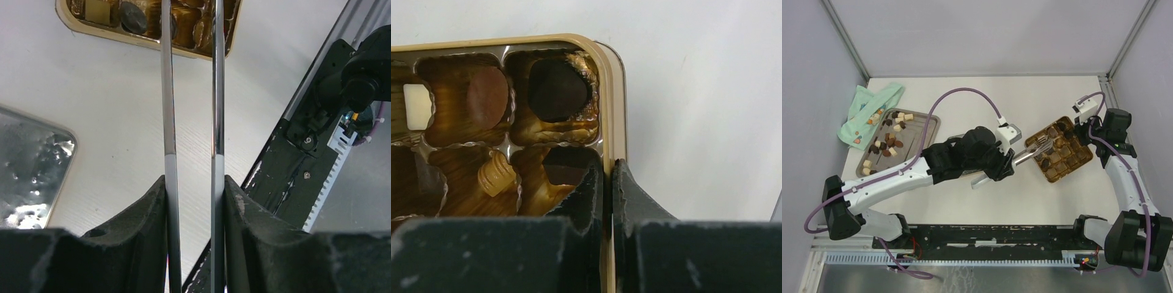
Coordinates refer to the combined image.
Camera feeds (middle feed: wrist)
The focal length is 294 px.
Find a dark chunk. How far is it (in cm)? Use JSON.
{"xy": [559, 90], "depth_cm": 15.5}
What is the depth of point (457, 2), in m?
0.290
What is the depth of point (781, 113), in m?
0.342
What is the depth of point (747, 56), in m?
0.344
